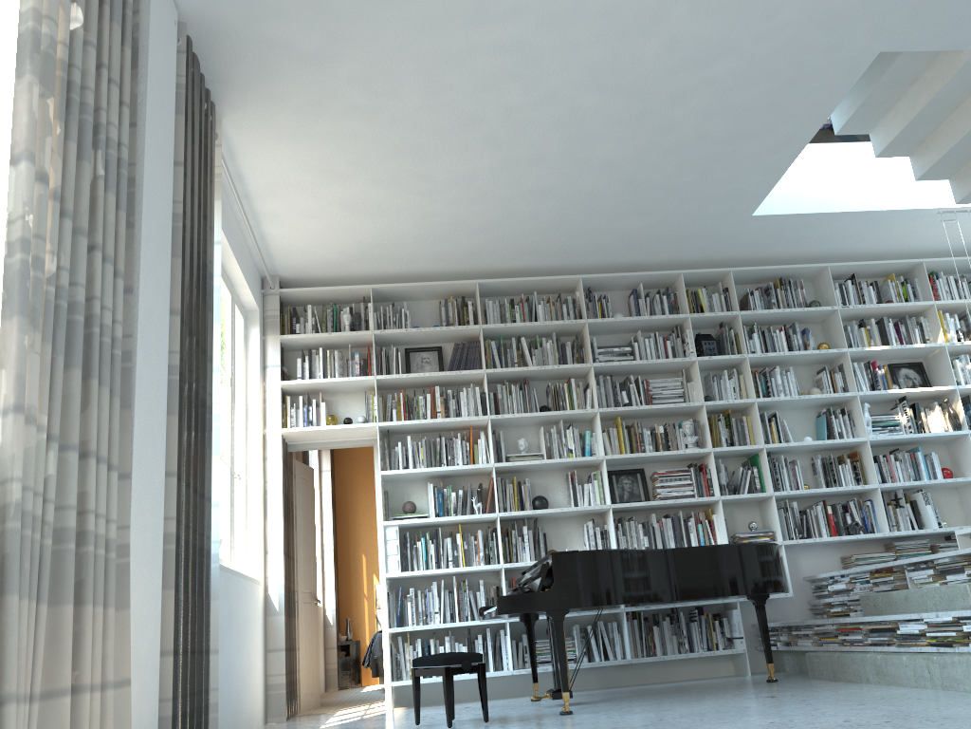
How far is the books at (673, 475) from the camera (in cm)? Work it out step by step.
Opposite edges: (650, 476), (691, 473)
Physical size ≈ 31.9 cm
Apparent size = sqrt((691 - 650)^2 + (476 - 473)^2) = 41 px
Focal length ≈ 840 px
Distance from the camera = focal length * physical size / apparent size = 840 * 31.9 / 41 = 653.6 cm
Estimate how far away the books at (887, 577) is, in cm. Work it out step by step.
Opposite edges: (869, 576), (906, 576)
Physical size ≈ 24.2 cm
Apparent size = 906 - 869 = 37 px
Distance from the camera = focal length * physical size / apparent size = 840 * 24.2 / 37 = 549.4 cm
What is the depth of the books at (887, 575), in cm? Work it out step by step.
Opposite edges: (869, 576), (905, 571)
Physical size ≈ 23.1 cm
Apparent size = sqrt((905 - 869)^2 + (576 - 571)^2) = 36 px
Distance from the camera = focal length * physical size / apparent size = 840 * 23.1 / 36 = 539.0 cm
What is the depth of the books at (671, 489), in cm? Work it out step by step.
Opposite edges: (653, 489), (693, 489)
Physical size ≈ 31.2 cm
Apparent size = 693 - 653 = 40 px
Distance from the camera = focal length * physical size / apparent size = 840 * 31.2 / 40 = 655.2 cm
